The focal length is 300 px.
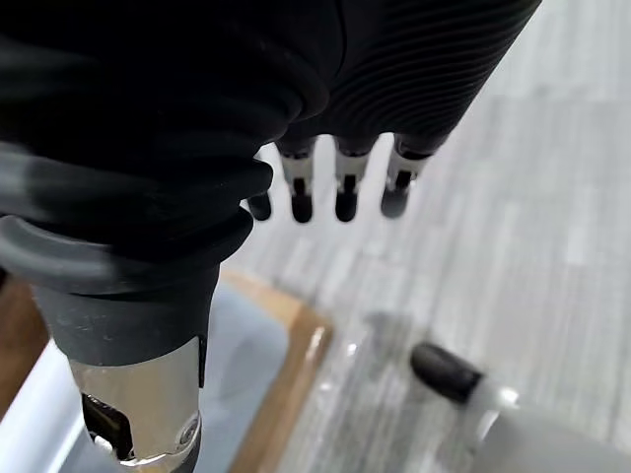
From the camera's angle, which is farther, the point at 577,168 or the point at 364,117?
the point at 577,168

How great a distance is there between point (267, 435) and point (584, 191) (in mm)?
744

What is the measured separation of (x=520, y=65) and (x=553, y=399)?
0.707 metres

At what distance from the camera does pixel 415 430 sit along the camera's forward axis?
49.8 centimetres

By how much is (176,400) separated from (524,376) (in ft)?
1.914

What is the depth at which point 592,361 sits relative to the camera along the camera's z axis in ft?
1.519

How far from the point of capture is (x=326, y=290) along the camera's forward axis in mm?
616

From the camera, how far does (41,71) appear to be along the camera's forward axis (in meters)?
0.036

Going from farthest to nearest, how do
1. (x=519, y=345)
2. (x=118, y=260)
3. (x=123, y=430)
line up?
(x=519, y=345) → (x=123, y=430) → (x=118, y=260)

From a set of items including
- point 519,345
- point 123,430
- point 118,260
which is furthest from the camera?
point 519,345

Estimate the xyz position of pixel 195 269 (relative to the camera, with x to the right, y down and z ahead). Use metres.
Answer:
(-0.023, 0.004, 0.061)

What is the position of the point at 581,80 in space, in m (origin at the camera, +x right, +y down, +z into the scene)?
(0.594, -0.370, 0.628)

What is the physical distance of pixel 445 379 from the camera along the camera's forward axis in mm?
506

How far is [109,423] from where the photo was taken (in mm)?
72

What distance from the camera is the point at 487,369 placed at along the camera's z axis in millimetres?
500

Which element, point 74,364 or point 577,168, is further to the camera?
point 577,168

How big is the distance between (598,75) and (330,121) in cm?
89.2

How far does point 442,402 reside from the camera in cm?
50.1

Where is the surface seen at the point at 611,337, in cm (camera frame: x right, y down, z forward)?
(48.8, 14.1, 46.6)

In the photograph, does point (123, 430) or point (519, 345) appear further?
point (519, 345)

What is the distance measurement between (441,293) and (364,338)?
169 mm

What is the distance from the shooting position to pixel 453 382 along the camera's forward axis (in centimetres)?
50.2

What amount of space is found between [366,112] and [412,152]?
0.041m
